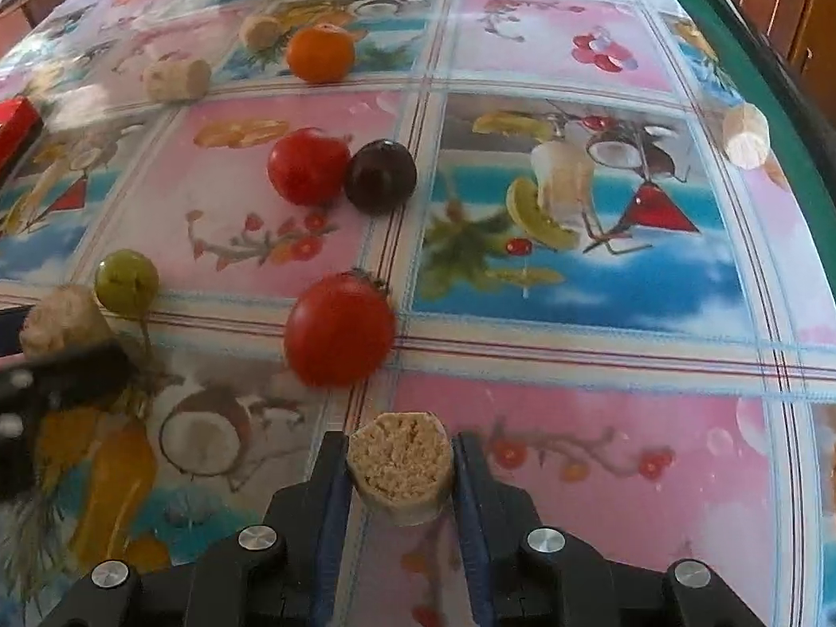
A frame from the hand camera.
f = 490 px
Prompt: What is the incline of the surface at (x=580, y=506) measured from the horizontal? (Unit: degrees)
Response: 0

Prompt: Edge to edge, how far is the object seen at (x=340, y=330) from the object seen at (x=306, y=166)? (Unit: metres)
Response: 0.05

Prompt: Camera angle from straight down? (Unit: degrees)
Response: 32

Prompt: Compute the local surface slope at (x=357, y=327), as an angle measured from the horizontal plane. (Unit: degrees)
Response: 39

